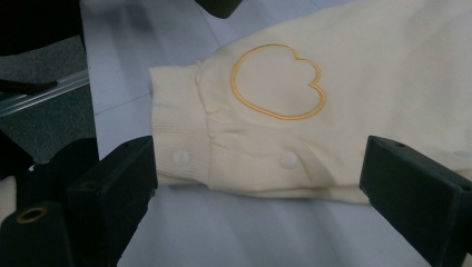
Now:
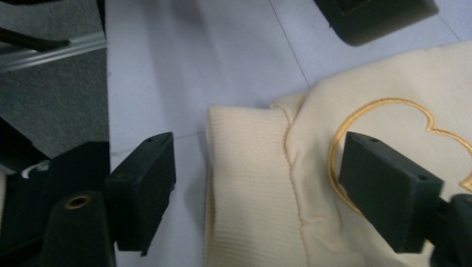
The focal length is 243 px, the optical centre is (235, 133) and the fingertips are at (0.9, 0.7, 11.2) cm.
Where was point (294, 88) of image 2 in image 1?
[211, 51]
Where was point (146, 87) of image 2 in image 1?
[116, 71]
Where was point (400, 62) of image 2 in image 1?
[275, 27]
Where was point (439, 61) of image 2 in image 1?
[302, 22]
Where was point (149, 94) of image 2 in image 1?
[118, 75]
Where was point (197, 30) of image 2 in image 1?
[147, 32]
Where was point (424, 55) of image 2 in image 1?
[292, 21]
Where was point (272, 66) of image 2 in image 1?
[198, 44]
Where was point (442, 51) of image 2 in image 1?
[305, 17]
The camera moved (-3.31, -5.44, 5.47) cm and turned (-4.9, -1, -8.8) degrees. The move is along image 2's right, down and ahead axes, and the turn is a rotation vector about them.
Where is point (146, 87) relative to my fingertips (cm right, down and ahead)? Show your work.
Match in image 1: (116, 71)
Lens distortion: small
With the camera's turn undone = (116, 71) rotated by (4.9, 1, 8.8) degrees = (131, 31)
Disparity in y = 31 − 87 = -56 px
Pixels from centre = 31 − 133 = -102 px
Depth = (focal length × move down − pixels from centre × move ahead) / disparity = (243 × (-5.44) − (-102) × 5.47) / (-56) = (-1321.92 − (-557.94)) / (-56) = -763.98 / (-56) = 13.6 cm
Right of the camera = (x − centre x) × depth / focal length = (146 − 235) × 13.6 / 243 = -5.0 cm
Down from the camera = (y − centre y) × depth / focal length = (87 − 133) × 13.6 / 243 = -2.6 cm
From the fingertips = (right, down, depth) − fingertips = (-5.0, -2.6, 13.6) − (0.9, 0.7, 11.2) = (-5.9, -3.3, 2.4) cm
Between the fingers? no
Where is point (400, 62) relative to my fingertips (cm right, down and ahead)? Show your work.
Match in image 1: (275, 27)
Lens distortion: small
With the camera's turn undone = (275, 27) rotated by (4.9, 1, 8.8) degrees = (299, 9)
Disparity in x = 299 − 400 = -101 px
Pixels from centre = 299 − 235 = 64 px
Depth = (focal length × move right − pixels from centre × move ahead) / disparity = (243 × (-3.31) − 64 × 5.47) / (-101) = (-804.33 − 350.08) / (-101) = -1154.41 / (-101) = 11.4 cm
Right of the camera = (x − centre x) × depth / focal length = (400 − 235) × 11.4 / 243 = 7.7 cm
Down from the camera = (y − centre y) × depth / focal length = (62 − 133) × 11.4 / 243 = -3.3 cm
From the fingertips = (right, down, depth) − fingertips = (7.7, -3.3, 11.4) − (0.9, 0.7, 11.2) = (6.8, -4.0, 0.2) cm
Between the fingers? no
